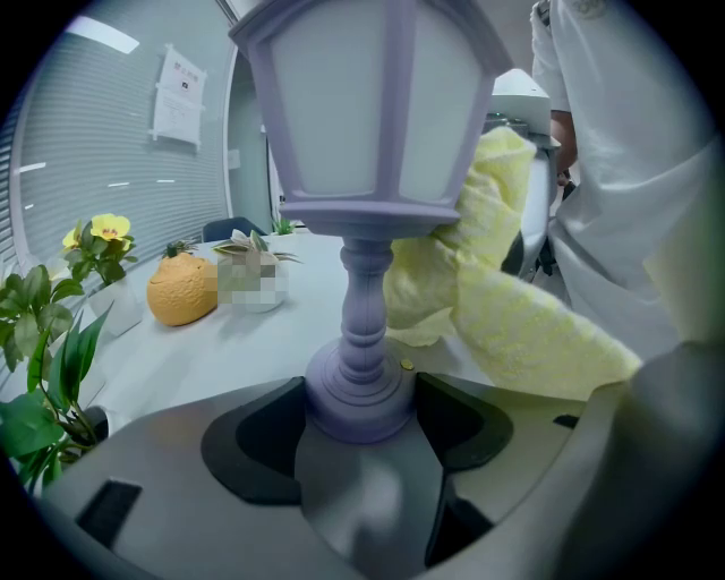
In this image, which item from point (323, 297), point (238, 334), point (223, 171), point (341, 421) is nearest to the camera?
point (341, 421)

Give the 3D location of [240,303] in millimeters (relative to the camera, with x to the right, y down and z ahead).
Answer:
(-128, 12, 157)

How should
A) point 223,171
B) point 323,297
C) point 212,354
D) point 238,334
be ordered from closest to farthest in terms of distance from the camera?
point 212,354 < point 238,334 < point 323,297 < point 223,171

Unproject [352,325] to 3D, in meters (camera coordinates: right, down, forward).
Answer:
(-0.005, 0.018, 0.086)

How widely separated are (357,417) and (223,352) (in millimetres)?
129

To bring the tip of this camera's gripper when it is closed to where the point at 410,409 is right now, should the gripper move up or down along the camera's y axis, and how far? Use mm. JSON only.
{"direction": "down", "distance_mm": 28}

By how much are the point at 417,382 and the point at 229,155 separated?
2.34m

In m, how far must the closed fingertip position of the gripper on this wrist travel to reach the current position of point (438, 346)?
0.07

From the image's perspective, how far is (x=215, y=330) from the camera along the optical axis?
14.4 cm

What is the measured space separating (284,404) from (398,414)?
0.06 m

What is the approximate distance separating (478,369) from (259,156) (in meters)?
2.34

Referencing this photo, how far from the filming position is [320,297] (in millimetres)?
210

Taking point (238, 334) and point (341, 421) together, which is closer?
point (341, 421)

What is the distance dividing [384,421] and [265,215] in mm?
2221

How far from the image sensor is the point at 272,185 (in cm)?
163.3

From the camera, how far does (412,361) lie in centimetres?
13.2

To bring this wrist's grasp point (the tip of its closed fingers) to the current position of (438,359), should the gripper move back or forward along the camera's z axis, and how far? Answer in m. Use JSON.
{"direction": "forward", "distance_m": 0.024}

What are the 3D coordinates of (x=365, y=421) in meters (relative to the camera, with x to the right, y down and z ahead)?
(0.002, 0.067, 0.075)

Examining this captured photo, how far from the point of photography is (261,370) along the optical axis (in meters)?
0.11

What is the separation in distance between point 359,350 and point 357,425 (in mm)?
40

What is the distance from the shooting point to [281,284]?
0.575 feet

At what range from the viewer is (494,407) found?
42 millimetres

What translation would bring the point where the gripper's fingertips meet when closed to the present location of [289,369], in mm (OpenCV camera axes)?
(-64, 7, 8)

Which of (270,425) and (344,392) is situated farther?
(344,392)

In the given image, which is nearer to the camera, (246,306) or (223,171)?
(246,306)

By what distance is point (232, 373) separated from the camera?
0.350 ft

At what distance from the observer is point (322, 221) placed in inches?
1.47
